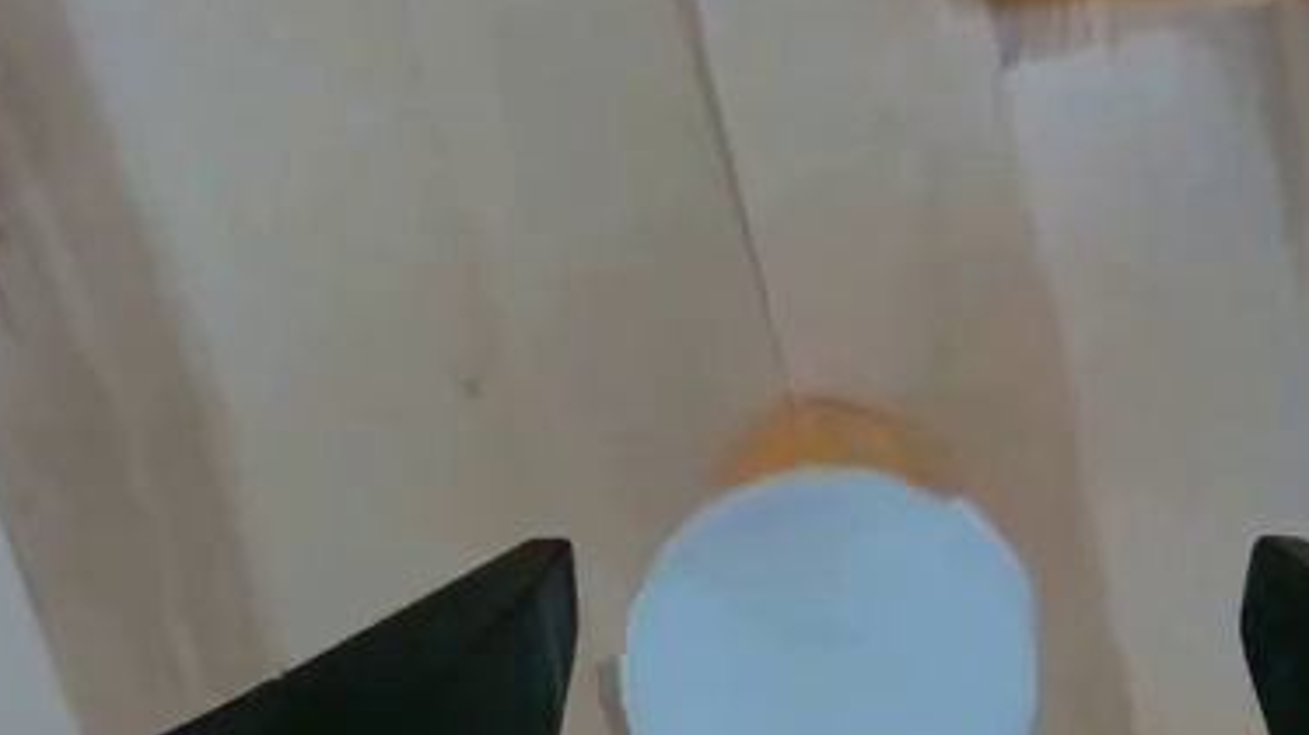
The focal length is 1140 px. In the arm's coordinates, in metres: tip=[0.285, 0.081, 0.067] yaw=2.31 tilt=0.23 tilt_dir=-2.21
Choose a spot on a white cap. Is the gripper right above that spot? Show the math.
White cap: at (831, 663)
Going straight down, the gripper lands at: (915, 569)
Offset right in the picture ≈ -0.008 m
Offset up in the picture ≈ -0.010 m
Picture right, in the arm's axes = (cos(yaw), sin(yaw)) = (cos(2.31), sin(2.31)) = (-0.674, 0.739)
Picture up, in the arm's axes = (-sin(yaw), cos(yaw)) = (-0.739, -0.674)
Move = offset right × picture right + offset up × picture up = -0.008 × (-0.674, 0.739) + (-0.010) × (-0.739, -0.674) = (0.013, 0.001) m
New position = tip + move = (0.285, 0.081) + (0.013, 0.001) = (0.298, 0.082) m
Distance to move = √(0.013² + 0.001²) = 0.013 m
Lined up (within 0.02 m)? 0.013 < 0.02, so yes
